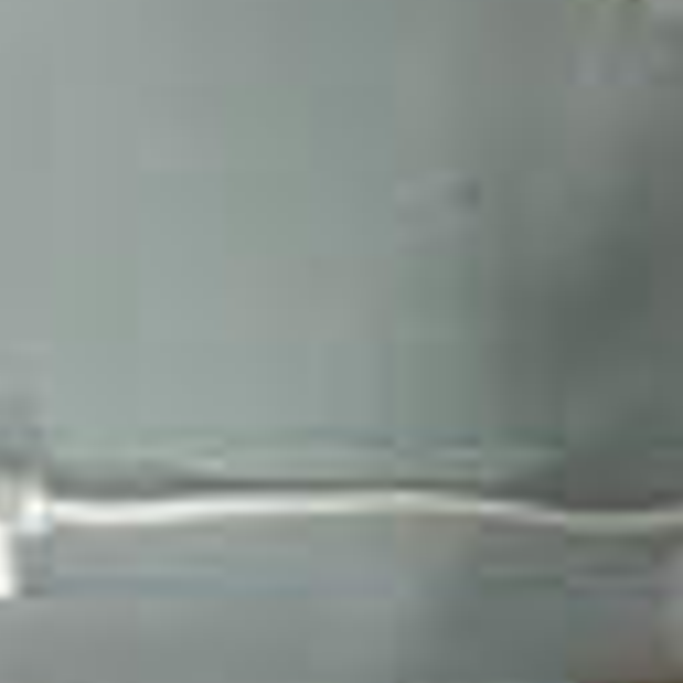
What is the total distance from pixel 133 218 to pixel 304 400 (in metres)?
0.075

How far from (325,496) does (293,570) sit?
0.034m

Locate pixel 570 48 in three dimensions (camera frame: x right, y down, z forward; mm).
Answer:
(57, -72, 401)

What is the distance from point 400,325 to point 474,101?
71 mm

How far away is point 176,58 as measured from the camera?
1.310 feet

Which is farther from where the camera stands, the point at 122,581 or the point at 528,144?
the point at 122,581

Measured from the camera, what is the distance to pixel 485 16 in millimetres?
395

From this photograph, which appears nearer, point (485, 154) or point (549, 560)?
point (485, 154)

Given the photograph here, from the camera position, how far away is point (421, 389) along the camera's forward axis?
18.20 inches

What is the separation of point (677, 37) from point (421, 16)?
6.3cm

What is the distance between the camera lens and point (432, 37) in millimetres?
398

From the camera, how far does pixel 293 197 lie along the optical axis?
42.3 centimetres

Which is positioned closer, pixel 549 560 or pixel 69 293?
pixel 69 293

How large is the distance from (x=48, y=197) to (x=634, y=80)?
0.152m

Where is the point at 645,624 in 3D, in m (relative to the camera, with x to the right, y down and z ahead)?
(0.100, 0.093, 0.523)

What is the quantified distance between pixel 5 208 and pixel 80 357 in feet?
0.164

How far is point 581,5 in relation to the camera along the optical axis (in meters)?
0.395

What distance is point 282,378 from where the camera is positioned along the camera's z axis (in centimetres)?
45.7

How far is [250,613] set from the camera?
1.677 feet

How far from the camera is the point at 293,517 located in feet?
1.602

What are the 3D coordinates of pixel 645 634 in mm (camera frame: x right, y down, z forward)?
(101, 97, 526)
